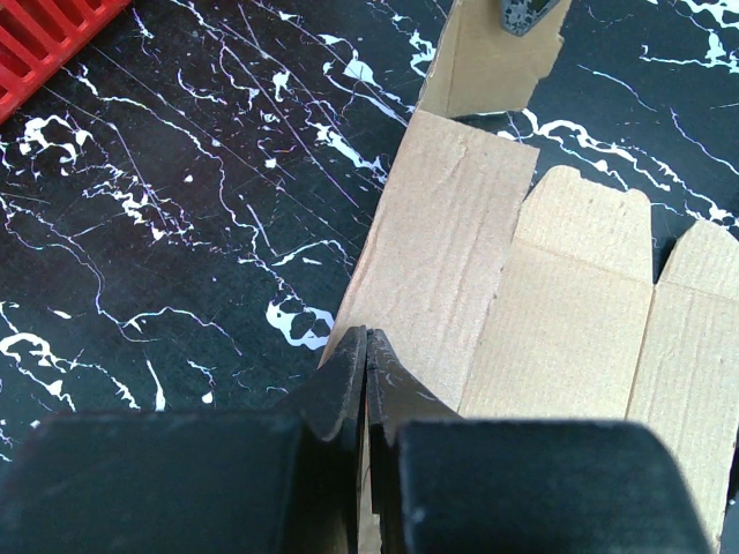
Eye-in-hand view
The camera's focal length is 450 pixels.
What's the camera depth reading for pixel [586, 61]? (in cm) About 27.6cm
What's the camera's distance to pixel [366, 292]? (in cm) About 15.7cm
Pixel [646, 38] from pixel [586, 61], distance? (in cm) About 4.3cm
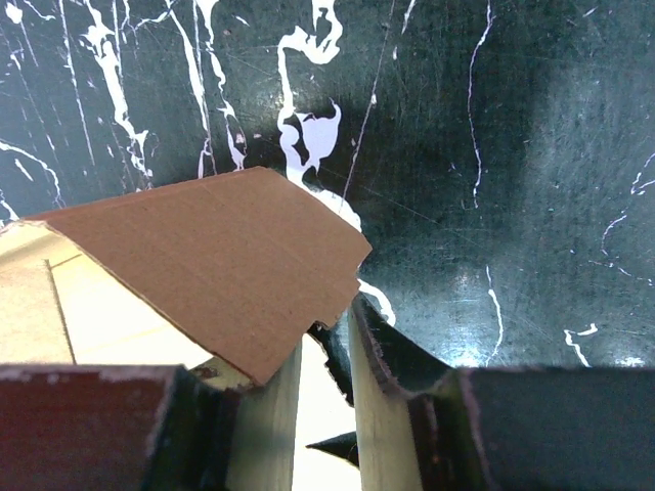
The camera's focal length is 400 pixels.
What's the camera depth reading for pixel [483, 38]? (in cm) About 11.4cm
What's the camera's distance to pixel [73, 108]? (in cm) About 15.9cm
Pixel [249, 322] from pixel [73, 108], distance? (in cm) About 13.4cm
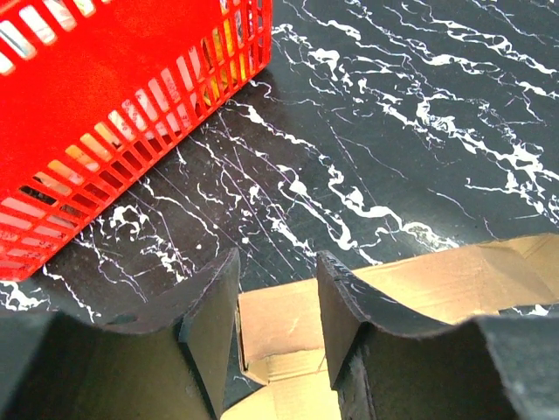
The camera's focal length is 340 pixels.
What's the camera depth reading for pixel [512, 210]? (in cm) About 34.0cm
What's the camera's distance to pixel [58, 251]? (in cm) About 36.5cm
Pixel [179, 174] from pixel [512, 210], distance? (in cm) About 35.4cm
